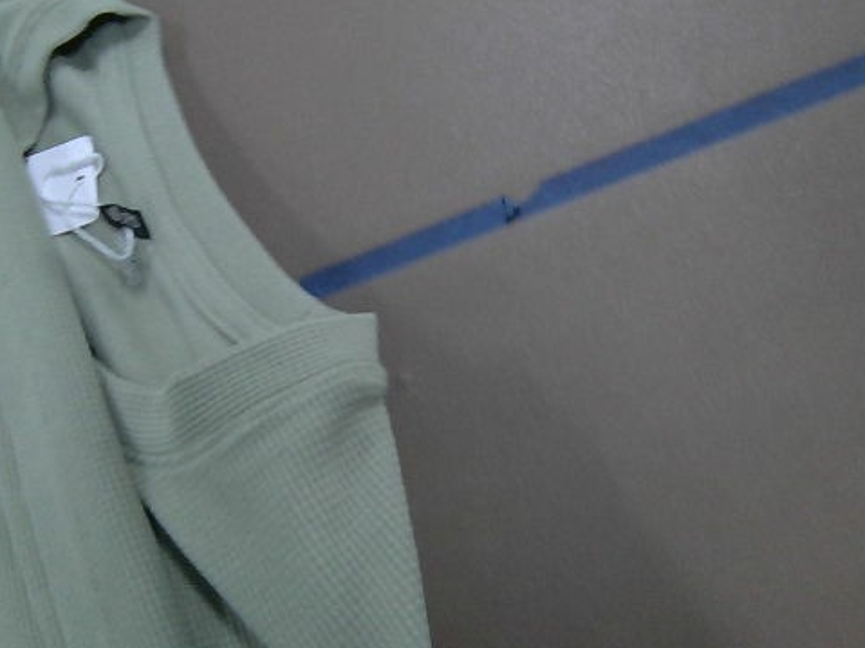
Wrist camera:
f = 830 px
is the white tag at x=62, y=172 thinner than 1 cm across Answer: no
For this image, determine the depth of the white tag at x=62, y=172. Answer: The white tag at x=62, y=172 sits about 11.9 in away.
